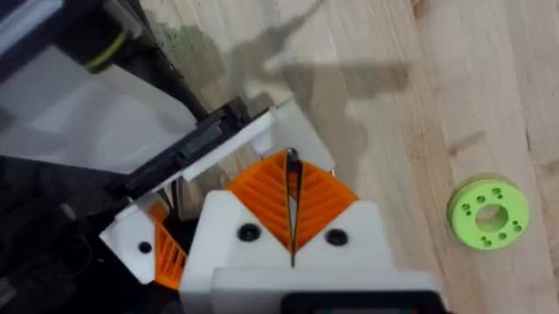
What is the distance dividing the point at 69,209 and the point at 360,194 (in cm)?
145.5

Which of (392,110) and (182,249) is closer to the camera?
(182,249)

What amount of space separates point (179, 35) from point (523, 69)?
15.46 inches

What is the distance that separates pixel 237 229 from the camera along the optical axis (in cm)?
14.1

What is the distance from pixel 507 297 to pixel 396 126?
28.4 centimetres

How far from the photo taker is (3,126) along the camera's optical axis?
123 mm

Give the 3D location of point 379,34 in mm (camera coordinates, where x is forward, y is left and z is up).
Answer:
(358, -108, 132)

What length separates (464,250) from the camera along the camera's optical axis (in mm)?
416

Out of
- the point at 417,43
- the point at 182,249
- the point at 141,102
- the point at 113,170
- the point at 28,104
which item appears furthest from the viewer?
the point at 417,43

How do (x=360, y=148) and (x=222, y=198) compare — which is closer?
(x=222, y=198)

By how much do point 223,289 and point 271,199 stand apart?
0.219 feet

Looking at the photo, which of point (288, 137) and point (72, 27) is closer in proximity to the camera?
point (72, 27)

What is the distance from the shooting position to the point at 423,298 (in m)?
0.100

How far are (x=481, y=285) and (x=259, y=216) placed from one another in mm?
411

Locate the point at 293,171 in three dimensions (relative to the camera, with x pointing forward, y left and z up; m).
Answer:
(0.186, -0.006, -0.011)

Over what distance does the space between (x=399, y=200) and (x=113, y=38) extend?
1.230 ft

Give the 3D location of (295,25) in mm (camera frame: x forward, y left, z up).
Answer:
(362, -14, 144)

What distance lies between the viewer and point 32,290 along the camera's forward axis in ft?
4.593

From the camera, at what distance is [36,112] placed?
0.126 m

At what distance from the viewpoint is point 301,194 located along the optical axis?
0.563ft

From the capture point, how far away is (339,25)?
0.359 meters

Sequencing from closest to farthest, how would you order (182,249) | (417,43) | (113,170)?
(113,170) < (182,249) < (417,43)

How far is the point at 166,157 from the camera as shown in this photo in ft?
0.661
